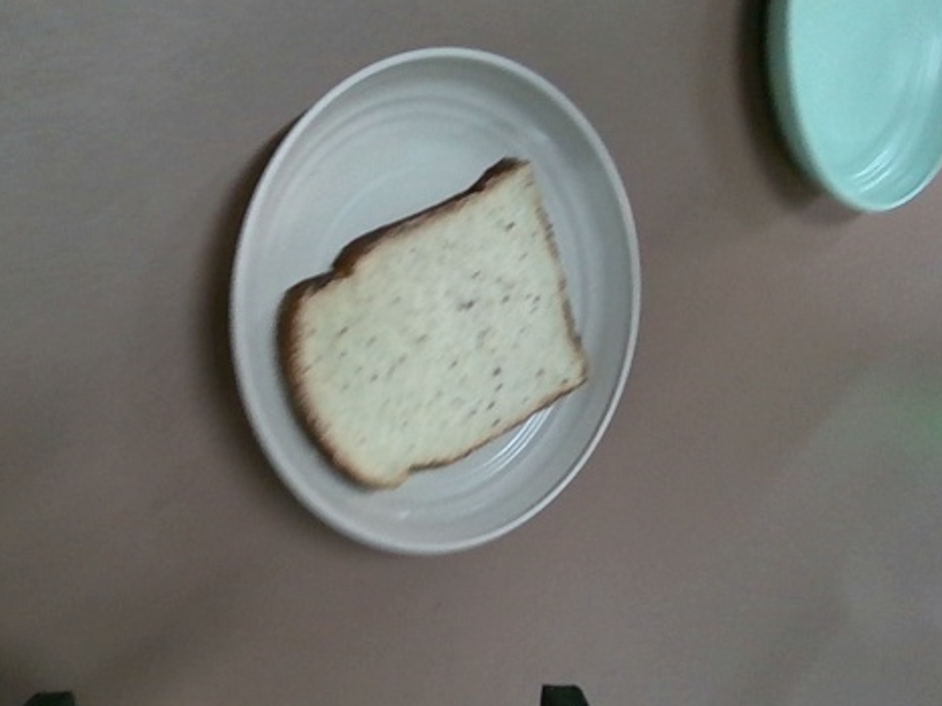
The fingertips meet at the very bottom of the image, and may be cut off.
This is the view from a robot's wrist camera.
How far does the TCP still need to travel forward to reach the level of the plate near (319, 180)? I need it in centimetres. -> 14.2 centimetres
